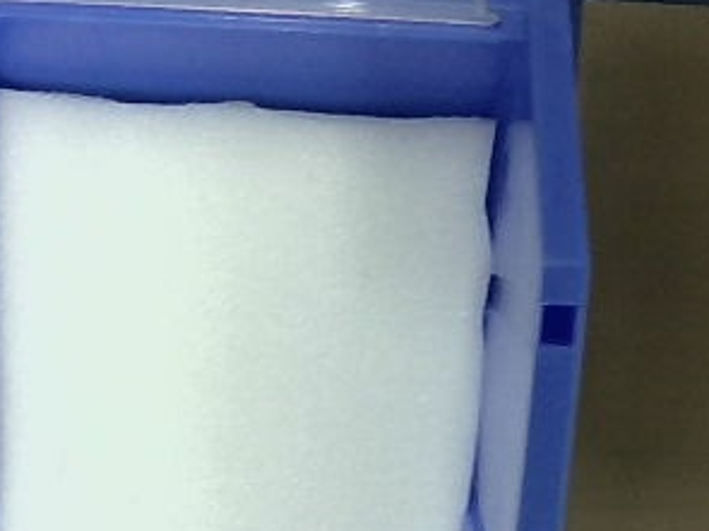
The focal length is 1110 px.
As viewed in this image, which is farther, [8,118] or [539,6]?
[8,118]

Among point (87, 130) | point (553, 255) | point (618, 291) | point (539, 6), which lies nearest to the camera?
point (553, 255)

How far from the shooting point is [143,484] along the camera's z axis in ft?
1.277

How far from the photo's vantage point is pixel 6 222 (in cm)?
38.4

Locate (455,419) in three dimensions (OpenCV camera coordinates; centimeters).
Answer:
(3.5, 5.3, 38.3)

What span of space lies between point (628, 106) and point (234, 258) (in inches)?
5.98

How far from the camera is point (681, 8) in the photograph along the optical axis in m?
0.403

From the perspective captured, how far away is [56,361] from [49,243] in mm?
41

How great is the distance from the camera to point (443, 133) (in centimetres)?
37.7

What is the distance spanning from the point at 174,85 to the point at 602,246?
0.533 feet

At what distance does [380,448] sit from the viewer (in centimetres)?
38.5

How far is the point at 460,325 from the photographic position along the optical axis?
1.250 feet

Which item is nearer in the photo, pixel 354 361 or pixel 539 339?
pixel 539 339

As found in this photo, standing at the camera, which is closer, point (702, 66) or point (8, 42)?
point (8, 42)

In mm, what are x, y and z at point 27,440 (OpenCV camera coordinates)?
(-114, 61, 389)

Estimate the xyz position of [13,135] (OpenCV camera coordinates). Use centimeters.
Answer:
(-11.4, -4.3, 38.1)

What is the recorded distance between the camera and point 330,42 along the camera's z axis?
1.136ft

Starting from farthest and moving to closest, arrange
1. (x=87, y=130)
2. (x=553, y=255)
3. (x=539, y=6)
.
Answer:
(x=87, y=130) > (x=539, y=6) > (x=553, y=255)

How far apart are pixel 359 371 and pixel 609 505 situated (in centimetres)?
11.4

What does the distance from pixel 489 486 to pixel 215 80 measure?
158mm

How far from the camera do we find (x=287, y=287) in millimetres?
383

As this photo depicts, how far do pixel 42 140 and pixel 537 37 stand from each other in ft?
0.551

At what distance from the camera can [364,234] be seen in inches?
14.97
